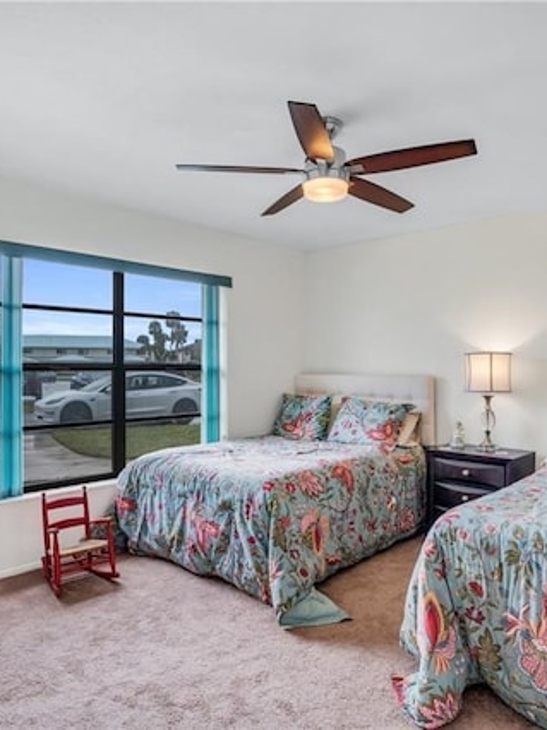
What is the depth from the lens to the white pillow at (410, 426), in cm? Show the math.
Edge pixels: (412, 411), (407, 446)
Real size across the line of sight ~ 29.2 cm
Size in the image = sqrt((412 - 407)**2 + (446 - 411)**2) = 35 px
Focal length ~ 530 px
Distance from the camera = focal length * real size / size in the image = 530 * 29.2 / 35 = 442.2 cm
